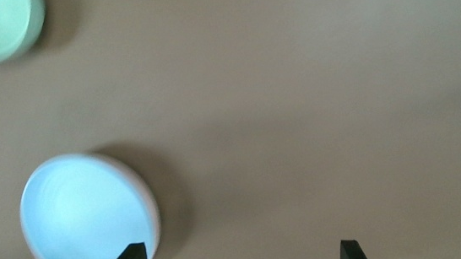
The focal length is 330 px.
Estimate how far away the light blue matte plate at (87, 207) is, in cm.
44.7
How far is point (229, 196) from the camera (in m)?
0.46
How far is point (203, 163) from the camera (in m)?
0.46
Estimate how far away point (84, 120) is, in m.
0.46
